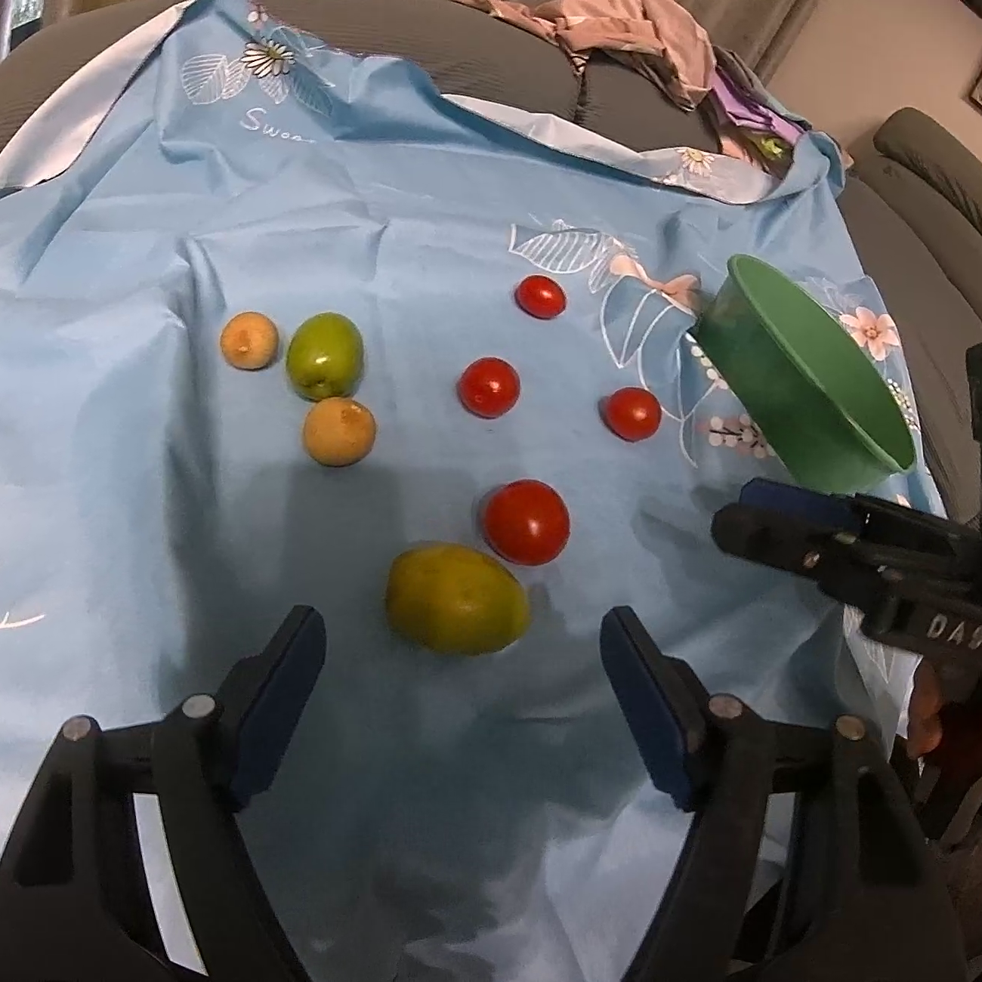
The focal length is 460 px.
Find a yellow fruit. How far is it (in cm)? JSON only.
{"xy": [449, 598], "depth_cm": 13.0}
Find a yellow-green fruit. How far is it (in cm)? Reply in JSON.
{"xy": [327, 346], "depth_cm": 17.0}
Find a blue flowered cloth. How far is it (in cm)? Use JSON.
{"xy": [97, 513], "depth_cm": 12.7}
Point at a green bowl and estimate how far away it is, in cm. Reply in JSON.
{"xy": [818, 400], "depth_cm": 19.5}
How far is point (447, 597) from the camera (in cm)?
13.0
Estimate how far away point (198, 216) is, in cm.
22.3
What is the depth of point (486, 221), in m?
0.258
